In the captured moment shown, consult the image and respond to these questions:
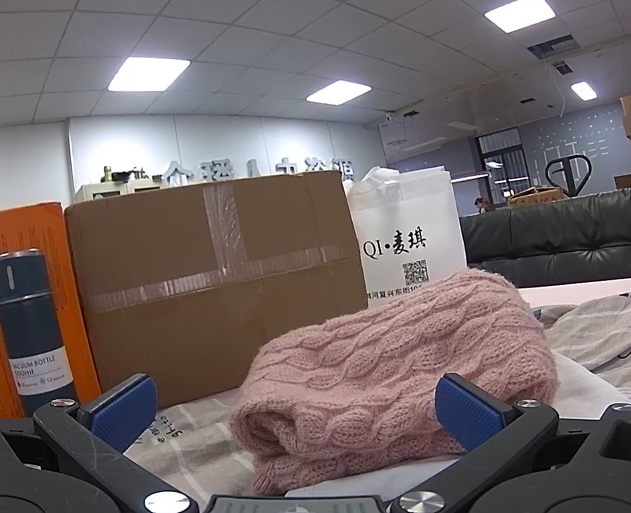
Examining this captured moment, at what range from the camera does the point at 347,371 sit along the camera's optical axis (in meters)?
0.255

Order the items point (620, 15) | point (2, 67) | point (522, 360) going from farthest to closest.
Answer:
point (620, 15)
point (2, 67)
point (522, 360)

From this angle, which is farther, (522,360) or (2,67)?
(2,67)

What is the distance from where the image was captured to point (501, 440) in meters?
0.072

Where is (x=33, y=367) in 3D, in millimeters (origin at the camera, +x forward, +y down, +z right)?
(350, 108, -278)

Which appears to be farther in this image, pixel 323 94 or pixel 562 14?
pixel 323 94

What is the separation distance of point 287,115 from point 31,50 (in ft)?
9.757

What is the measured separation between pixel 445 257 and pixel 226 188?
39.5 centimetres

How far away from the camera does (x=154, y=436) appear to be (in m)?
0.380

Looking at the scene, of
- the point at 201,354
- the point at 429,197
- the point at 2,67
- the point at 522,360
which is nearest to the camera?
the point at 522,360

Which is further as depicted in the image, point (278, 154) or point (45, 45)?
point (278, 154)

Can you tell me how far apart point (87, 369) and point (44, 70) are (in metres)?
3.039

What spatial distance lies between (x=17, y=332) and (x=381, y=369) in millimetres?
348

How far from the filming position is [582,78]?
4037mm

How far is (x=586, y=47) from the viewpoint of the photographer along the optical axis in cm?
338.4

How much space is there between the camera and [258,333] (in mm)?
577

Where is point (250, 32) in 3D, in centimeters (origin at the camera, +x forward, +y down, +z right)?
(283.0, -164.0, -45.6)

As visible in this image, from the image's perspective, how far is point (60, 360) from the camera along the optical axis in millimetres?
375

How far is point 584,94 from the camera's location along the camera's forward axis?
4417 mm

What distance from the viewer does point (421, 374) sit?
0.769 ft

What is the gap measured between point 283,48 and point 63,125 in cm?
210.0

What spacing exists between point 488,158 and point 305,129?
2.461 metres

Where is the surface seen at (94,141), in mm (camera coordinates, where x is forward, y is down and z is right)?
(3480, -1073, -2005)
